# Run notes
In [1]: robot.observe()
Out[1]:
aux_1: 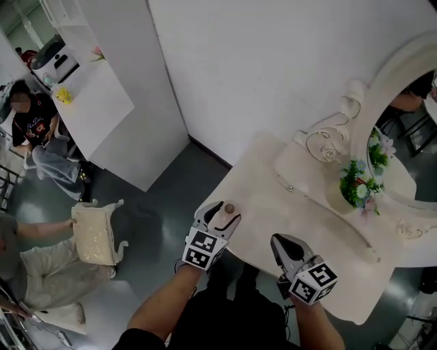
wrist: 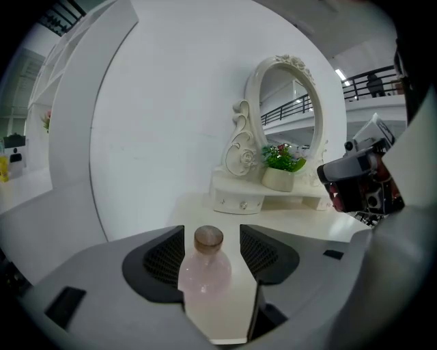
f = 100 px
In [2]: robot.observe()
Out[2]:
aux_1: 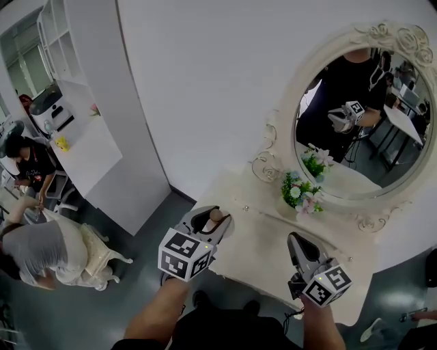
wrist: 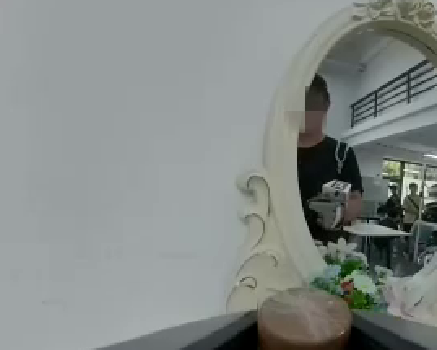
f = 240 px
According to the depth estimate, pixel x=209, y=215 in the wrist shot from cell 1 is 0.313 metres from the camera.
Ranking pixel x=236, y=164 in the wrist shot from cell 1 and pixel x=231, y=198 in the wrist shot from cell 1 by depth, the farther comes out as pixel x=236, y=164 in the wrist shot from cell 1.
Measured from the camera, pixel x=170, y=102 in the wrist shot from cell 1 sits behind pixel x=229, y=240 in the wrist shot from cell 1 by 0.137 metres.
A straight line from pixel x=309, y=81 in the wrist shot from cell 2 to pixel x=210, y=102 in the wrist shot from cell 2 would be 0.177 metres long.
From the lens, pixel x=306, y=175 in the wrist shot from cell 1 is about 0.475 metres away.
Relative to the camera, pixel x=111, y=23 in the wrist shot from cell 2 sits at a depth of 0.478 metres.
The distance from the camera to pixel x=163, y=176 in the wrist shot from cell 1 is 0.426 metres.
